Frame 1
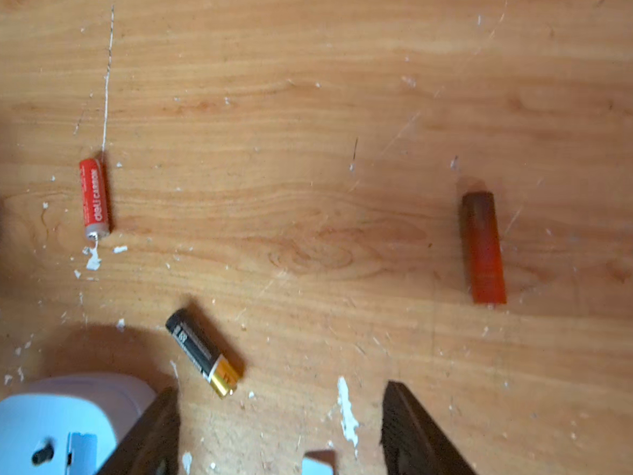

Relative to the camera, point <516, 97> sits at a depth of 7.4 inches.
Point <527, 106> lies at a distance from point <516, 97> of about 0.3 inches.
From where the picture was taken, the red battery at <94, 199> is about 8.5 inches away.
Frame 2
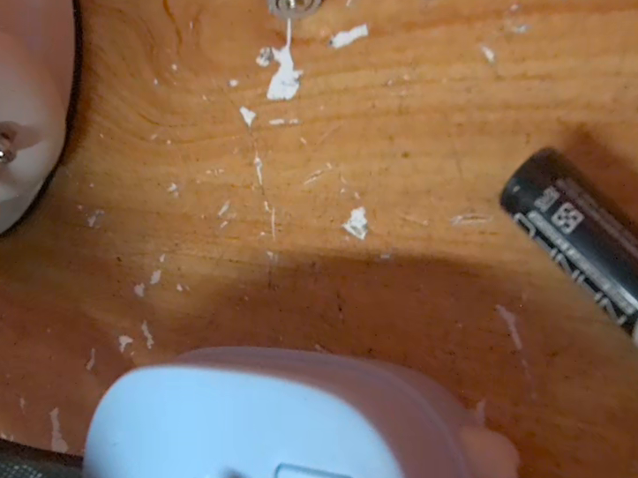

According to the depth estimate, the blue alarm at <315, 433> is 3.9 inches from the camera.
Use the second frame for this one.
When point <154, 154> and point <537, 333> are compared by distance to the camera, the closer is point <537, 333>.
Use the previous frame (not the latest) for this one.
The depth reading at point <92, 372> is 8.5 inches.
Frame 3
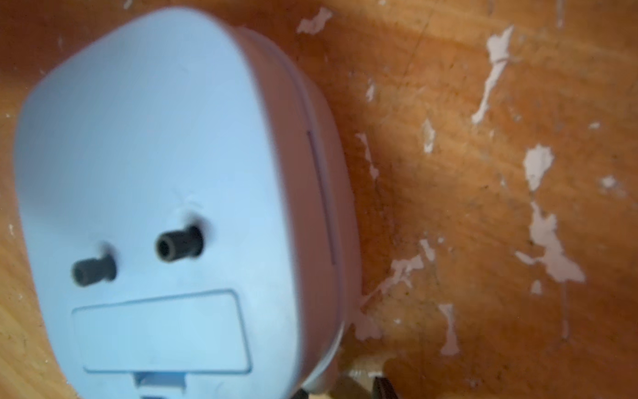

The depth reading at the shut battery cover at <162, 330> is 3.1 inches.
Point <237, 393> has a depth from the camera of 2.8 inches.
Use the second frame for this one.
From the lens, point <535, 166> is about 4.3 inches away.
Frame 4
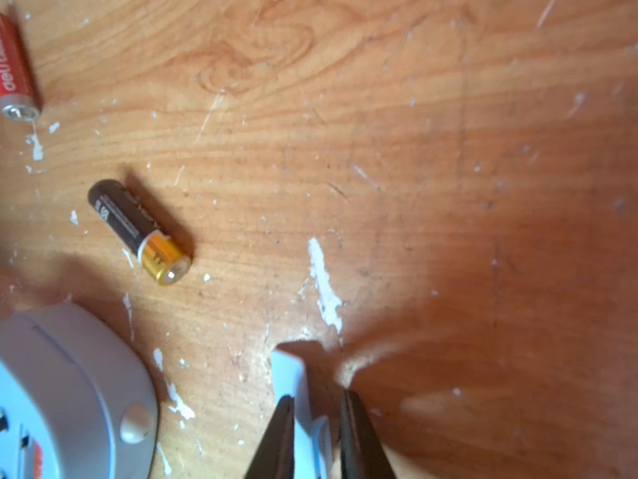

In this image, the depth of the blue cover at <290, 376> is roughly 4.0 inches.
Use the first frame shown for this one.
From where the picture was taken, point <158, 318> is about 8.3 inches away.
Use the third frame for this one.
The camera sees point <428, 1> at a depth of 3.2 inches.
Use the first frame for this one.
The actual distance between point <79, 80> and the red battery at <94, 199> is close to 3.8 inches.
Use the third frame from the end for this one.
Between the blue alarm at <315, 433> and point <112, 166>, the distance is 5.2 inches.
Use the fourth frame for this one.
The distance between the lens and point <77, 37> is 5.3 inches.
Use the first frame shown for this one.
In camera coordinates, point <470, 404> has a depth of 7.1 inches.
